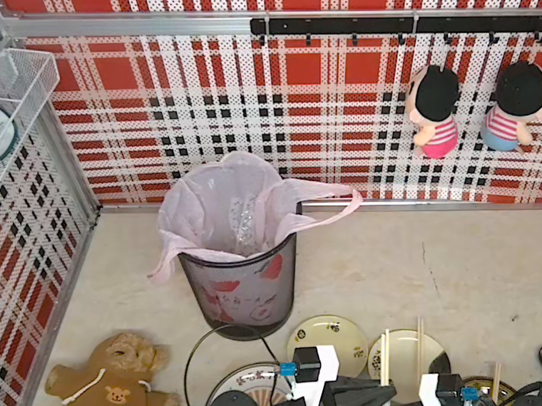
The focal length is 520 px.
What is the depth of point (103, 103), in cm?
106.1
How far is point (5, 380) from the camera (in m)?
0.946
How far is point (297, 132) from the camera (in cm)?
114.3
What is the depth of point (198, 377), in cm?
96.7
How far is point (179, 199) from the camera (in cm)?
88.9
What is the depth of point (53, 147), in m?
1.086
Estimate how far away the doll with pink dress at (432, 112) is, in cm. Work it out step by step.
Edge pixels: (432, 65), (432, 159)
True size ≈ 17.6 cm
Size in pixels = 159 - 65 = 94 px
Depth = focal length * true size / size in pixels = 520 * 17.6 / 94 = 97.4 cm
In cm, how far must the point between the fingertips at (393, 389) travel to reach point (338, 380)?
7.0
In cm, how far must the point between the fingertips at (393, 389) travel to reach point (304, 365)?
14.3
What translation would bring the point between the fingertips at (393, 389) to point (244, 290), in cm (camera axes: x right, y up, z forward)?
-21.8, 10.9, 22.6
